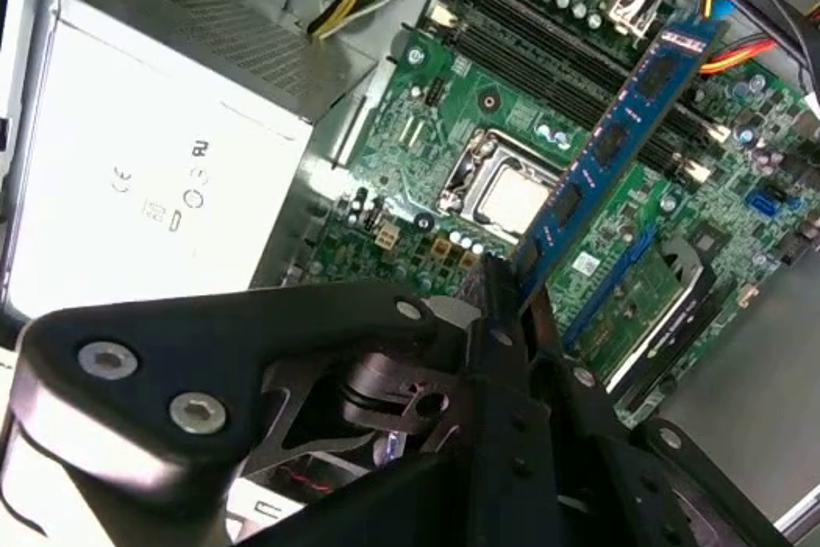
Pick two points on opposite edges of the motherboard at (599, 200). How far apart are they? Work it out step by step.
True span ≈ 24.0 cm
Edges: (386, 91), (759, 283)
Span in pixels = √((759 - 386)² + (283 - 91)²) = 420 px
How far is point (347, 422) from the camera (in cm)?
10.9
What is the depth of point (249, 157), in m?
0.19
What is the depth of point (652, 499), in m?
0.09
